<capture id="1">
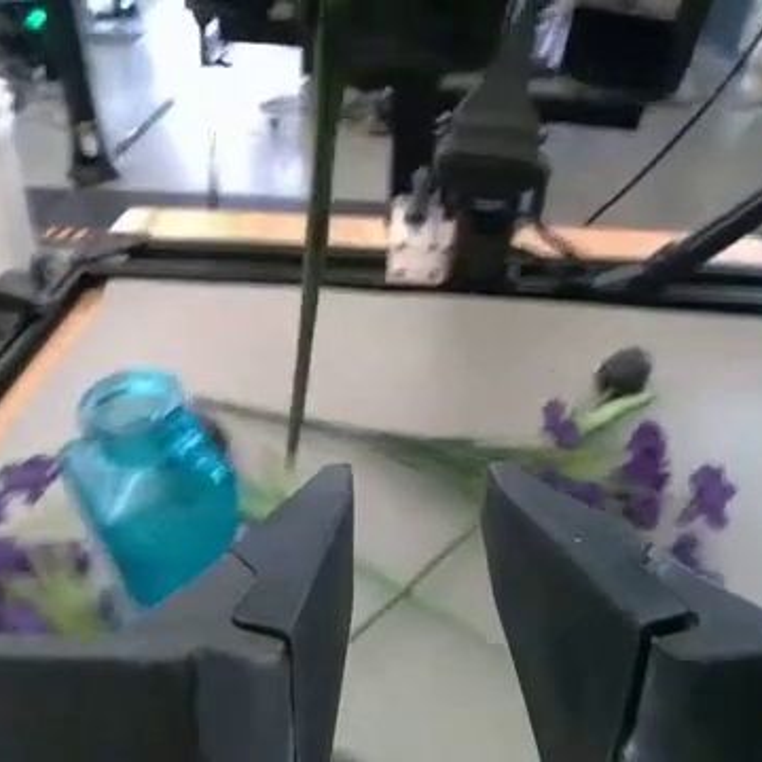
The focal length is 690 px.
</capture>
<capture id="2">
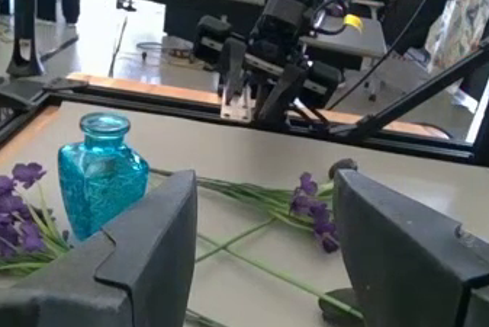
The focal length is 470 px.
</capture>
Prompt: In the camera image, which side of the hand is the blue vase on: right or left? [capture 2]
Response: left

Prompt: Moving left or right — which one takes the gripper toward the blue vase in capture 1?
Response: left

